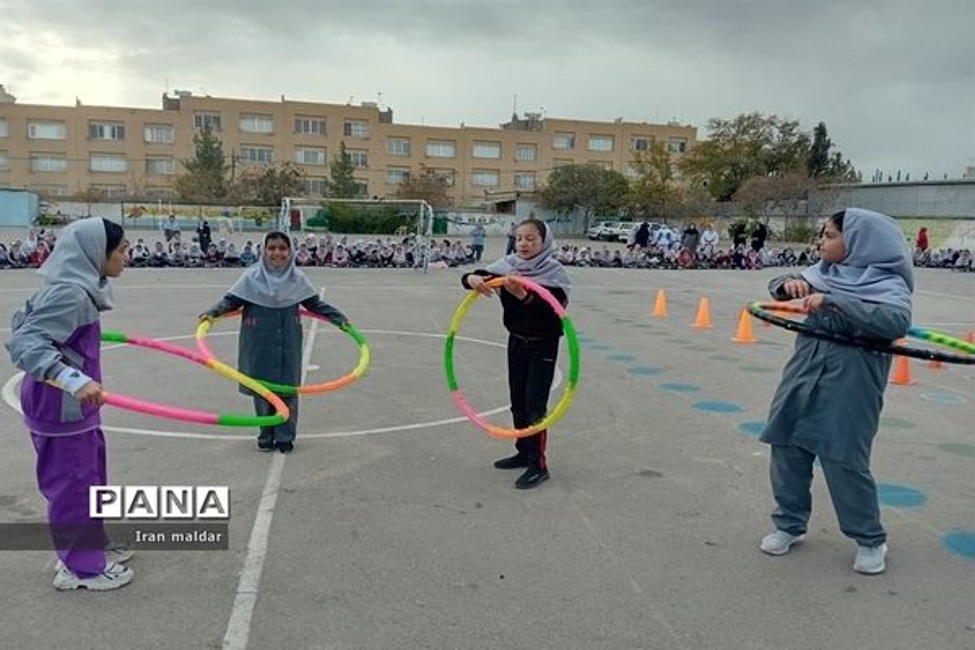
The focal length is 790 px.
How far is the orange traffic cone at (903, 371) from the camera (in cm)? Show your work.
Opposite edges: (901, 356), (901, 385)
Physical size ≈ 37.0 cm
Size in the image = 385 - 356 = 29 px
Depth = focal length × physical size / size in the image = 790 × 37.0 / 29 = 1007.9 cm
